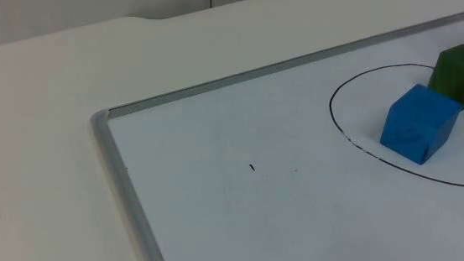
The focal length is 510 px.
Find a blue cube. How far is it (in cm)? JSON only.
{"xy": [419, 122], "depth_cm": 49.6}
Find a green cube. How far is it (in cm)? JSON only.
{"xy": [448, 75], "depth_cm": 53.6}
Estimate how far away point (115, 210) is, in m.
0.496
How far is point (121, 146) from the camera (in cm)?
55.4
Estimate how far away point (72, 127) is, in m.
0.578
